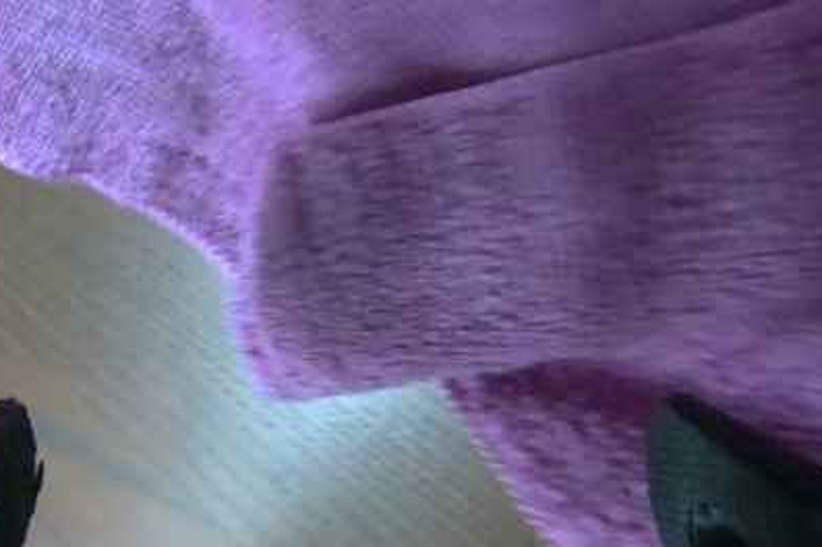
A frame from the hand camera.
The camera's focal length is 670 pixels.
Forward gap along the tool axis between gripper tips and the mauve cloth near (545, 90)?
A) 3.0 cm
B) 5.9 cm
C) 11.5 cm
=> A)
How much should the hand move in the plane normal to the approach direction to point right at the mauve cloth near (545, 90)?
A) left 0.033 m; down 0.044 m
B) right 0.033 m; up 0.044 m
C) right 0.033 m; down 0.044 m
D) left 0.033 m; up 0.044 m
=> B)
